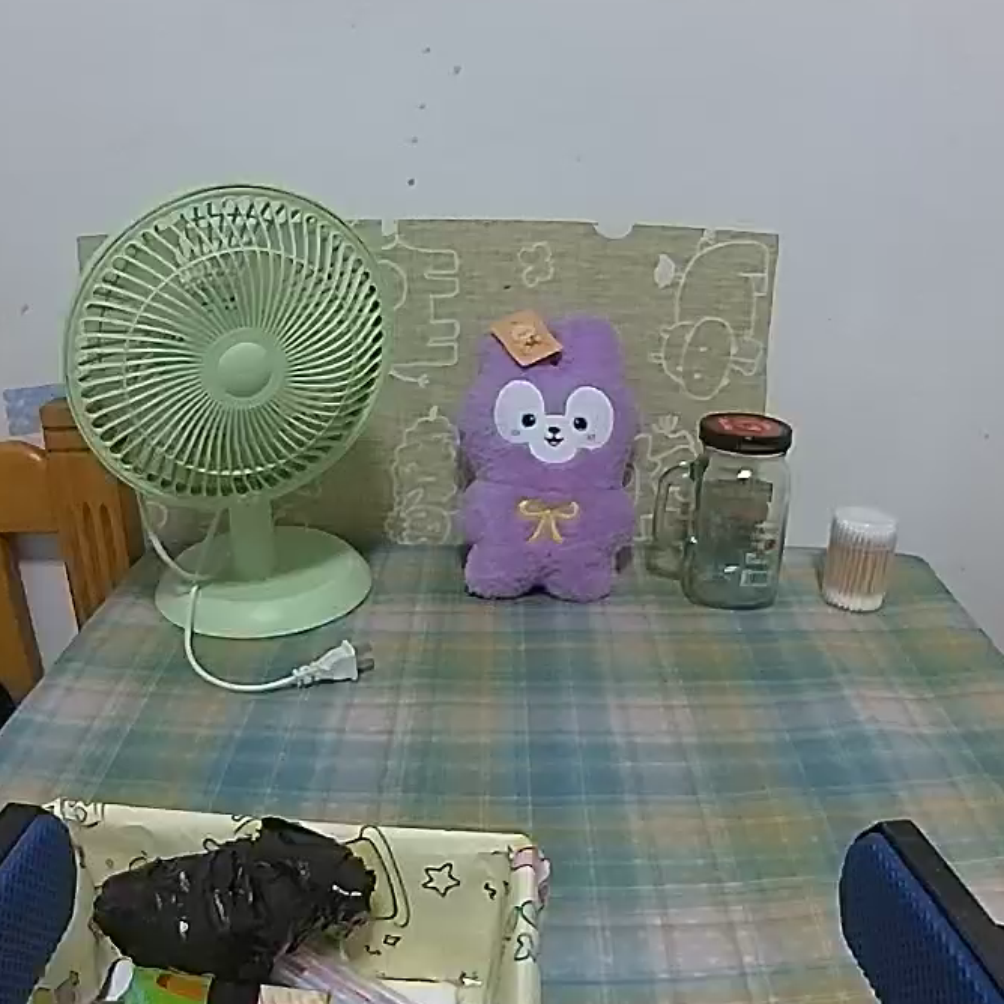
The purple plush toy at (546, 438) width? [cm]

Somewhere near 12.4 centimetres.

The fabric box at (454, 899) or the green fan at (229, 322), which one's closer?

The fabric box is closer.

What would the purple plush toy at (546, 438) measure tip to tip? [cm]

It measures roughly 17.8 centimetres.

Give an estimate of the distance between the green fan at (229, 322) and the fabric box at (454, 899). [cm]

My estimate is 37.2 centimetres.

